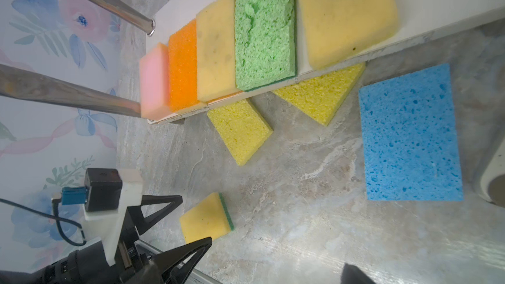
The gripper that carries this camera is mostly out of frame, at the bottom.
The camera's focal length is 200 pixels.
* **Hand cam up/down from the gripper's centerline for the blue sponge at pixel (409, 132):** up
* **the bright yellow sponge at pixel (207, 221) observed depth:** 35 cm
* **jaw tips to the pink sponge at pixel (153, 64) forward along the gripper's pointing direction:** 30 cm
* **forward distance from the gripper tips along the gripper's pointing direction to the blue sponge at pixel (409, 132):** 13 cm
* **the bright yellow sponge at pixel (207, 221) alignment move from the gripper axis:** 8 cm to the left; 16 cm down
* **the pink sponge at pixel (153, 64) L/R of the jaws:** left
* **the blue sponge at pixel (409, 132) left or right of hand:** right
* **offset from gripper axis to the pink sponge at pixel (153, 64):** 17 cm to the left; 8 cm up
